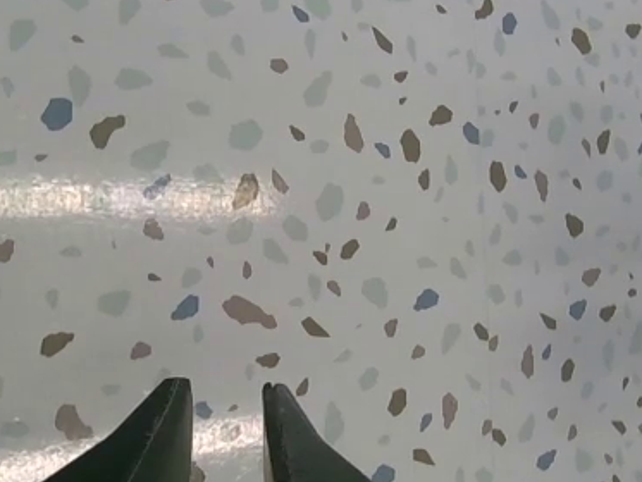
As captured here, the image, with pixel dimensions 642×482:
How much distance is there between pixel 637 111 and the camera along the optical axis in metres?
0.515

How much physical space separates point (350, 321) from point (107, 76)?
0.569ft

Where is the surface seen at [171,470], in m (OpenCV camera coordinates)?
(-0.029, 0.044, 0.124)

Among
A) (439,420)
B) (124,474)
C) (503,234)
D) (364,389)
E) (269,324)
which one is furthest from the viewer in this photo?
(503,234)

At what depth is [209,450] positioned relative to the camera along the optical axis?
31.1 centimetres

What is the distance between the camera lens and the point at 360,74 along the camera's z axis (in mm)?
376

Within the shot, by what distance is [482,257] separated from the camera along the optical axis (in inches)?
16.49

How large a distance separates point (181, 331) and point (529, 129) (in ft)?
0.882

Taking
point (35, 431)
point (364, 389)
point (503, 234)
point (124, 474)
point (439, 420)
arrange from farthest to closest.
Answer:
point (503, 234) → point (439, 420) → point (364, 389) → point (35, 431) → point (124, 474)

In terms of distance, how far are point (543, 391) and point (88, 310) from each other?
11.75 inches

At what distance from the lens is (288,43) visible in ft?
1.152

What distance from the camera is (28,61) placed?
0.913 ft

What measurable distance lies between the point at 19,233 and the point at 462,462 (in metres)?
0.281

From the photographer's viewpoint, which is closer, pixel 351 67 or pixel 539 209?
pixel 351 67

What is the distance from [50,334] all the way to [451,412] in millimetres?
236

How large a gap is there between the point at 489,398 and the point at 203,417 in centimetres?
19.0

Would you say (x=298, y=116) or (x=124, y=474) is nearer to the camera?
(x=124, y=474)

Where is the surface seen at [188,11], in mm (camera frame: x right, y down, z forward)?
(-64, -109, 322)

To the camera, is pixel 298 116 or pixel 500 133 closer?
pixel 298 116

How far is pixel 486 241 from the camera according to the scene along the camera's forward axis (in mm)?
422

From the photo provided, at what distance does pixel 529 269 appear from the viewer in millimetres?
441

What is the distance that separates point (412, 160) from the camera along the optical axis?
392 millimetres

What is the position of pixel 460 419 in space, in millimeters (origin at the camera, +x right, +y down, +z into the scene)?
(82, 106, 401)
